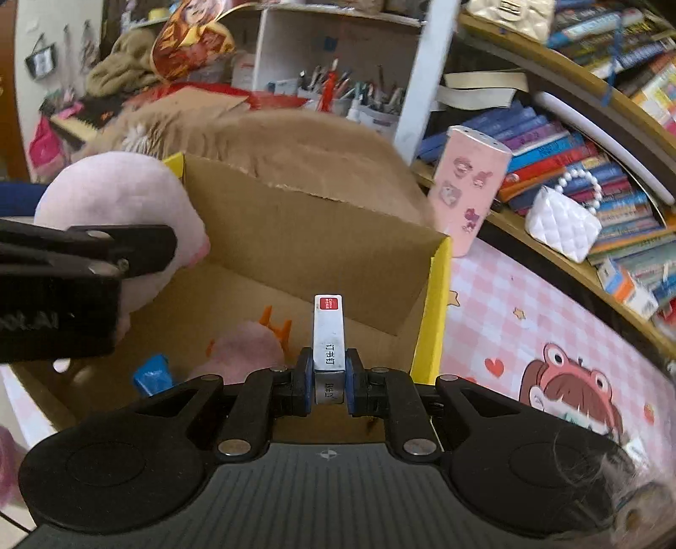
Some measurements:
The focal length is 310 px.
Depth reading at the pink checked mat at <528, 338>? 12.5 inches
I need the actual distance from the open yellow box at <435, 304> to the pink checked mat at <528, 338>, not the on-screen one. 9.6 inches
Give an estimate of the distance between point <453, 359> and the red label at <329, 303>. 7.4 inches
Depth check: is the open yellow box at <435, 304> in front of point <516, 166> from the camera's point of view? yes
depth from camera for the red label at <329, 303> 6.0 inches
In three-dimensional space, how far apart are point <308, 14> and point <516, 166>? 24.1 inches
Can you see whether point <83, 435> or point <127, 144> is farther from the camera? point <127, 144>
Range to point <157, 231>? 4.1 inches
